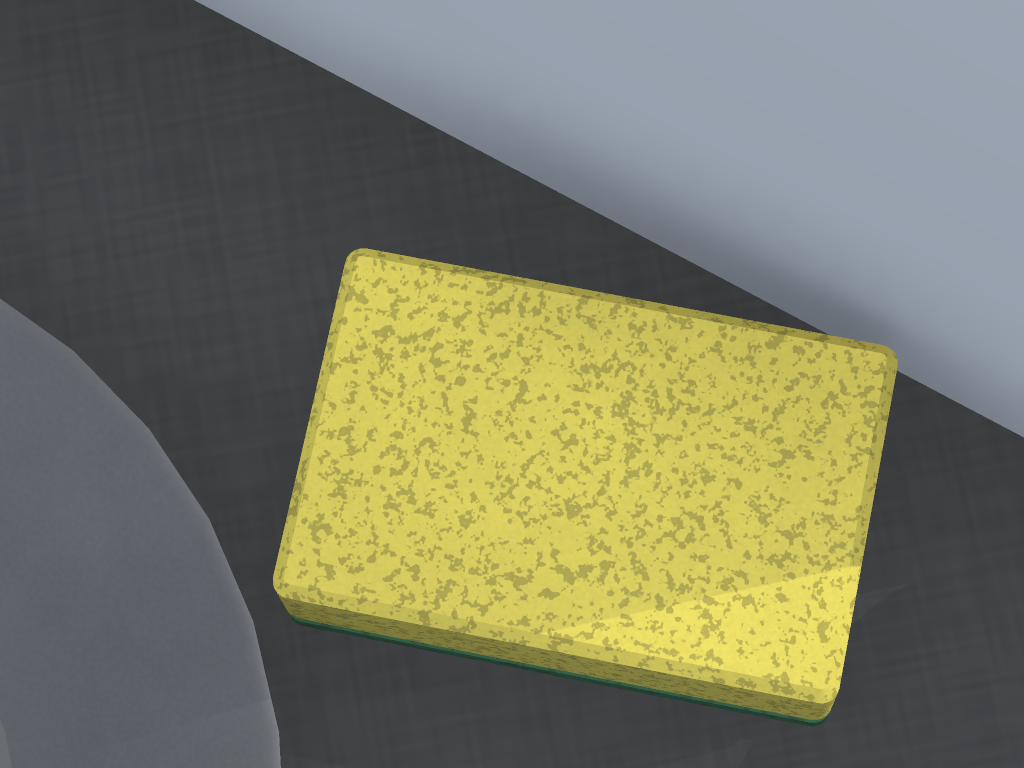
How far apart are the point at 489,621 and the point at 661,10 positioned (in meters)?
0.113

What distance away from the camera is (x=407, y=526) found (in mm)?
500

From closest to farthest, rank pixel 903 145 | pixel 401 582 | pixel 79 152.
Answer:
pixel 903 145 < pixel 401 582 < pixel 79 152

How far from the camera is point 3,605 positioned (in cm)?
52.0

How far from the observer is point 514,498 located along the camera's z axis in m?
0.501

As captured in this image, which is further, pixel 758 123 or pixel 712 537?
pixel 712 537

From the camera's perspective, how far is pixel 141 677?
0.509m

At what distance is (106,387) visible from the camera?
51.5cm

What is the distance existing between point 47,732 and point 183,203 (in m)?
0.098

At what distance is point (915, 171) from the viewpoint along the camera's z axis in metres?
0.439

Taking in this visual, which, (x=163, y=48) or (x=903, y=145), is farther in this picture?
(x=163, y=48)

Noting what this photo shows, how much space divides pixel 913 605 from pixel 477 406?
0.083 m

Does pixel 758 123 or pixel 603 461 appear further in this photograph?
pixel 603 461

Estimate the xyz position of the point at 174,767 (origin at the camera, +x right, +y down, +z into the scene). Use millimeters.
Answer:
(-56, 63, 504)

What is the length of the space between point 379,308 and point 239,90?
0.207 ft

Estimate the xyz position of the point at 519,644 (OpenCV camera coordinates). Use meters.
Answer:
(0.001, 0.042, 0.497)

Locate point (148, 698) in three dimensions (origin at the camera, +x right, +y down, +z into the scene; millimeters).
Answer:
(-60, 52, 508)

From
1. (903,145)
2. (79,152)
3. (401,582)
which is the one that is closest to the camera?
(903,145)

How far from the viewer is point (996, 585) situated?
522 mm

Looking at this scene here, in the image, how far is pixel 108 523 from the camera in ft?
1.685

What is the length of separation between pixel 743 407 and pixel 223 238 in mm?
102

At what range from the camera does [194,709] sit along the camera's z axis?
50.5cm

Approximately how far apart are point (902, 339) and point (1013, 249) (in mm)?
69
